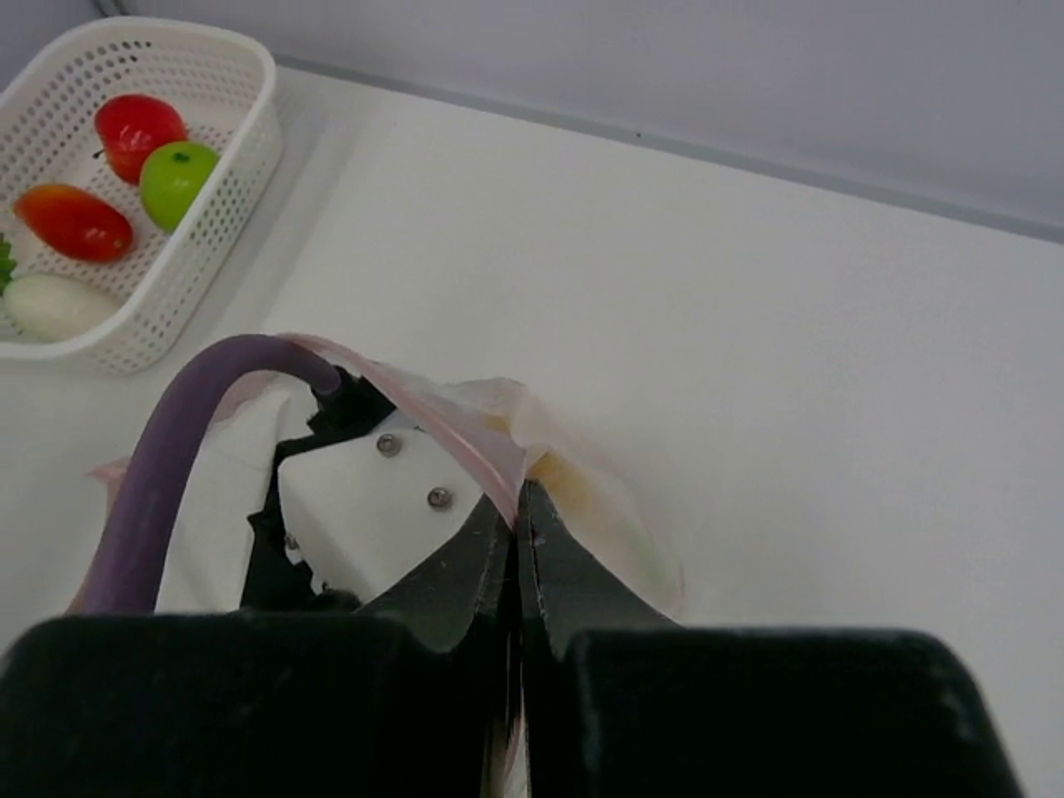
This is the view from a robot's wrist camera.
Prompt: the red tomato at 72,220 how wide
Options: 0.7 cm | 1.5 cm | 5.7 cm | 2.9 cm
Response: 5.7 cm

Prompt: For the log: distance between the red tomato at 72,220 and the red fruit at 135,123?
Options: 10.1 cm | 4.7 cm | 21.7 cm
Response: 10.1 cm

